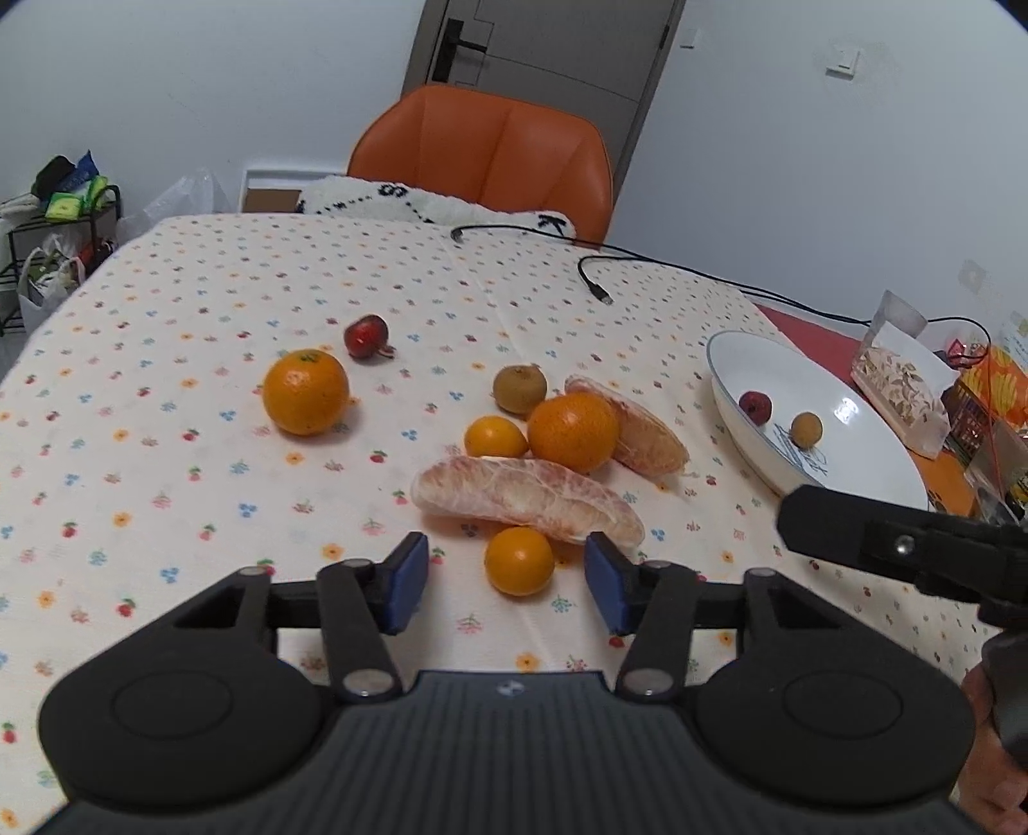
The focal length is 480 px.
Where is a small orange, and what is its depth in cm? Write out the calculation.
Location: (519, 561)
Edge pixels: (484, 562), (555, 562)
Size in pixels = 555 - 484 = 71 px
True size ~ 2.6 cm
Depth = focal length * true size / size in pixels = 480 * 2.6 / 71 = 17.6 cm
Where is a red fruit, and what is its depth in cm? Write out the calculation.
Location: (365, 336)
Edge pixels: (344, 344), (388, 333)
Size in pixels = sqrt((388 - 344)**2 + (344 - 333)**2) = 45 px
True size ~ 2.5 cm
Depth = focal length * true size / size in pixels = 480 * 2.5 / 45 = 26.7 cm
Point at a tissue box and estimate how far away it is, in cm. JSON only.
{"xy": [900, 385], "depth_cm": 42.2}
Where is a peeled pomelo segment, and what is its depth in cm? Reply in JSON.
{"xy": [527, 491], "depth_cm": 18.3}
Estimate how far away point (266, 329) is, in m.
0.259
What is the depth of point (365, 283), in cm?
33.2
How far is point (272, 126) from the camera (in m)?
1.220
